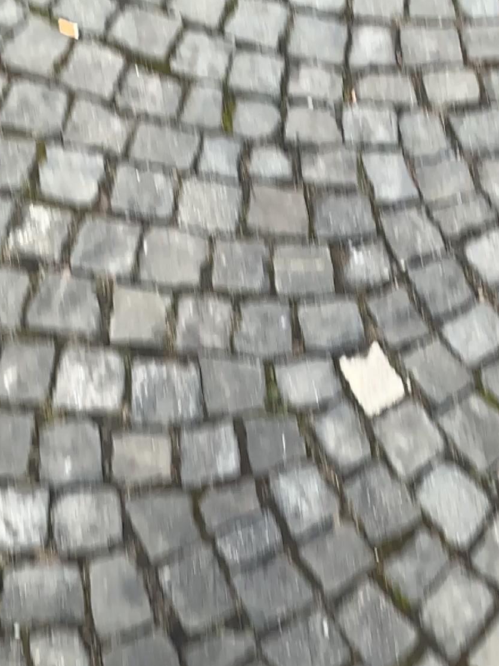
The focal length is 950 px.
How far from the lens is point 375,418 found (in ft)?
4.45

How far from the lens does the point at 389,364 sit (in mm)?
1390

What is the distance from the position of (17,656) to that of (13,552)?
12 cm

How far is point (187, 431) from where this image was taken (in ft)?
4.32

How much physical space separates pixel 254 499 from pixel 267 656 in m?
0.20

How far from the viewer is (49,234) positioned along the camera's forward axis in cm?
142

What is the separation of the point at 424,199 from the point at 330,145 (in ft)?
0.58

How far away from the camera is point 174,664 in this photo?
120 cm

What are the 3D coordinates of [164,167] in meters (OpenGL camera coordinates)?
(-0.13, 0.26, -1.48)

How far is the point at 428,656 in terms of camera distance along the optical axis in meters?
1.24

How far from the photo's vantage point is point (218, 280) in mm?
1414

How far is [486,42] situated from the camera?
5.41 ft

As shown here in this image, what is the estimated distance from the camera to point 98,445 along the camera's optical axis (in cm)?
130

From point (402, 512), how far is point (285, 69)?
756 mm

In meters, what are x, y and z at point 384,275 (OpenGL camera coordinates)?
(0.21, 0.09, -1.45)

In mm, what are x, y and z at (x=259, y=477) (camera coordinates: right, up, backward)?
(13, -195, -1304)
